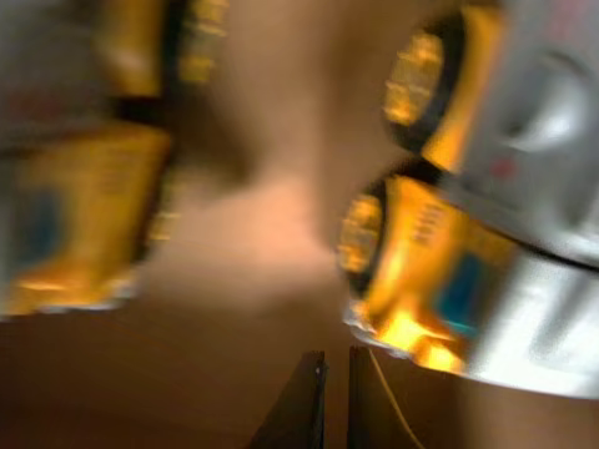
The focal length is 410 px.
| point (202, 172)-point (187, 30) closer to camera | Point (187, 30). |
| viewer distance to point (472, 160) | 0.08 m. |
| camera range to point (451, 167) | 0.09 m. |
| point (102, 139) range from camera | 0.07 m. |
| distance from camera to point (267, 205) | 0.13 m. |
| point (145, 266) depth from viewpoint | 0.13 m. |
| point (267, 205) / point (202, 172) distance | 0.02 m. |
